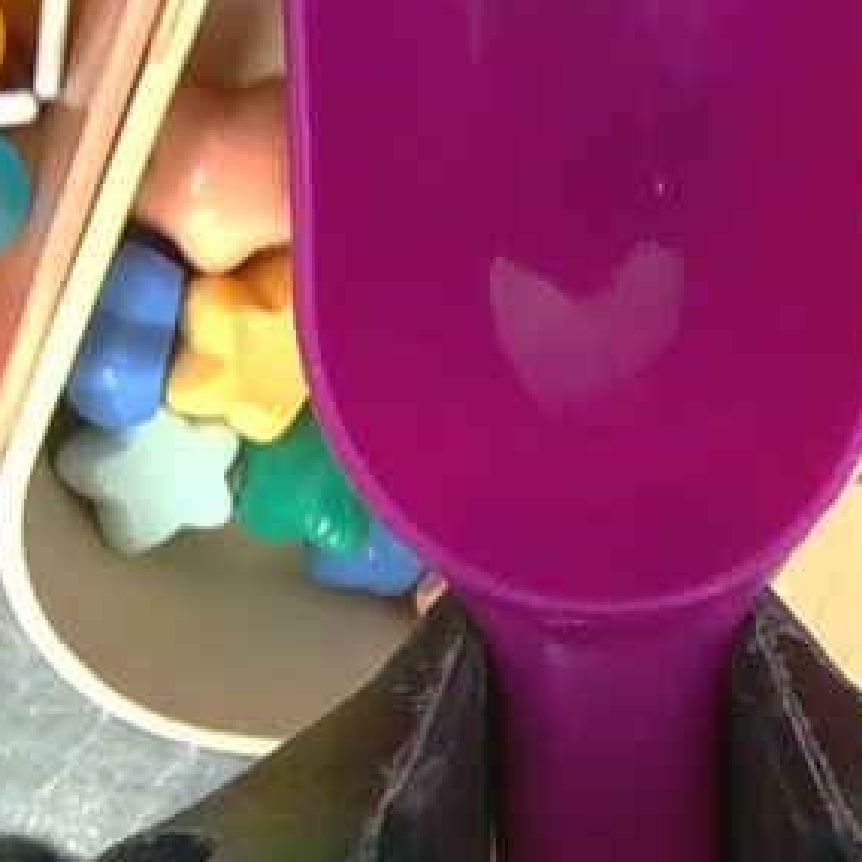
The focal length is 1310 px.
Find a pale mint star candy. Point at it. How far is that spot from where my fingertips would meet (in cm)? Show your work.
Where the fingertips would meet: pixel (614, 602), depth ≈ 15.0 cm
Pale mint star candy: pixel (149, 473), depth ≈ 16.8 cm
Forward = object depth - fingertip depth = 16.8 - 15.0 = 1.8 cm
Right of the fingertips ≈ -6.0 cm
Down from the fingertips ≈ -1.4 cm
Straight-line distance = √(forward² + right² + down²) = √(1.8² + (-6.0)² + (-1.4)²) = 6.4 cm
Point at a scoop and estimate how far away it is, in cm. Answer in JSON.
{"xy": [585, 43], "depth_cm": 14.7}
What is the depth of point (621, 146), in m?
0.15
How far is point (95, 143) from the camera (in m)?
0.12
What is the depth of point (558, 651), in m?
0.12
